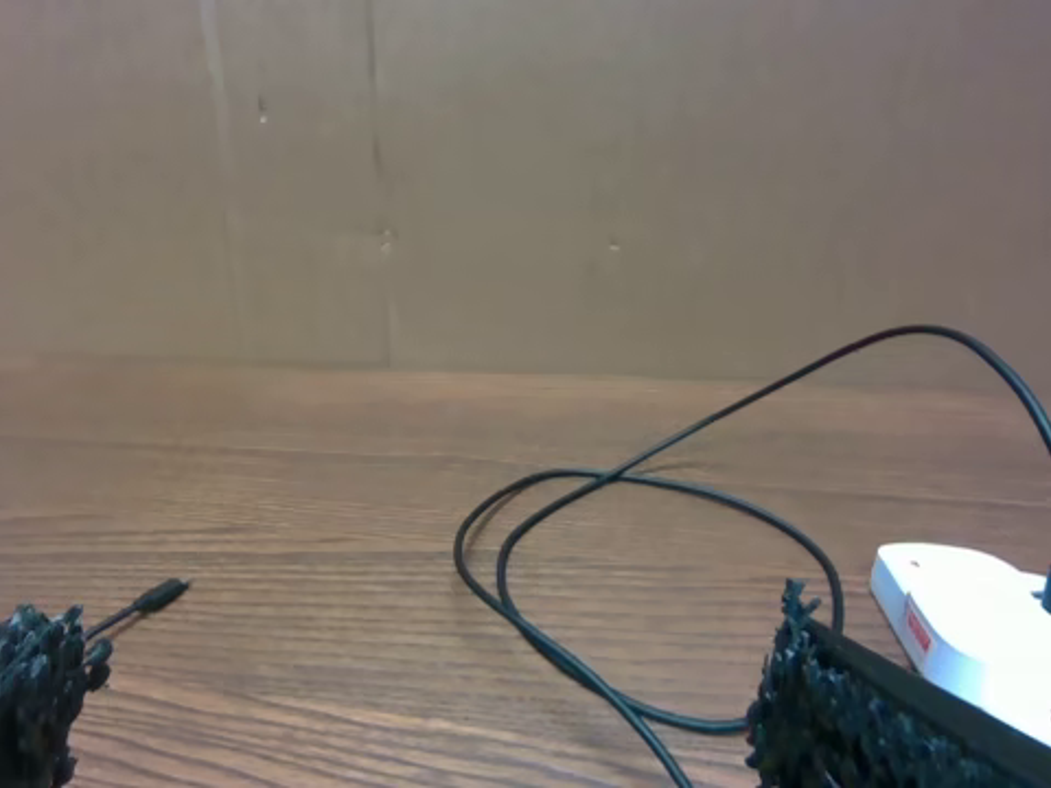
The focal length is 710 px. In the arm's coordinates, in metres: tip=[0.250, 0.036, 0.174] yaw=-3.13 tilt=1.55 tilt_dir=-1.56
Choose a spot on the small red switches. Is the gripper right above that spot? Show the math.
Small red switches: pixel (916, 638)
Spot straight below the gripper: below the picture
Error right in the picture: about 0.196 m
Error up in the picture: about 0.150 m
Picture right, in the arm's axes = (cos(yaw), sin(yaw)) = (cos(-3.13), sin(-3.13)) = (-1.000, -0.012)
Picture up, in the arm's axes = (-sin(yaw), cos(yaw)) = (0.012, -1.000)
Move = error right * picture right + error up * picture up = 0.196 * (-1.000, -0.012) + 0.150 * (0.012, -1.000) = (-0.194, -0.152) m
New position = tip + move = (0.250, 0.036) + (-0.194, -0.152) = (0.056, -0.116) m
Distance to move = sqrt((-0.194)^2 + (-0.152)^2) = 0.246 m
Lined up (within 0.02 m)? 0.246 >= 0.02, so no
